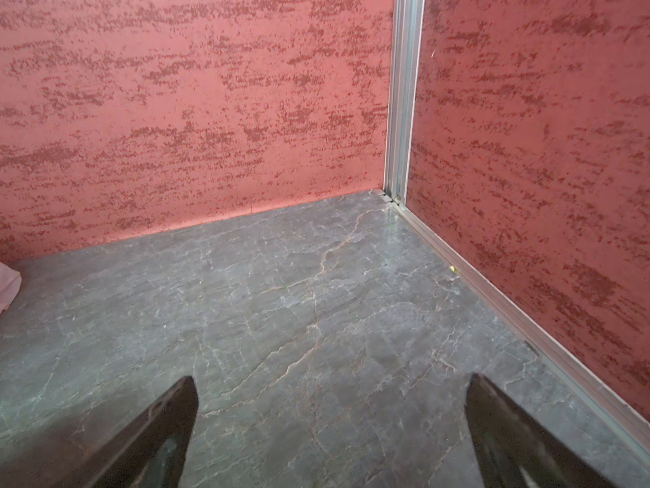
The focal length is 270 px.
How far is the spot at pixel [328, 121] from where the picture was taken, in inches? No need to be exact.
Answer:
18 in.
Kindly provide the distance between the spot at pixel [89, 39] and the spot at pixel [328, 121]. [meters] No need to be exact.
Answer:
0.32 m.
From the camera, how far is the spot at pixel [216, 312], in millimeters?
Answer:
294 mm.
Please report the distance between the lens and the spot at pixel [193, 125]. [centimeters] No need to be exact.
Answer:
40 cm.
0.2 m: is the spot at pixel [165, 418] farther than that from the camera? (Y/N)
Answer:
N.
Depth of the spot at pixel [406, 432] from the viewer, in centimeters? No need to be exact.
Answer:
20 cm.
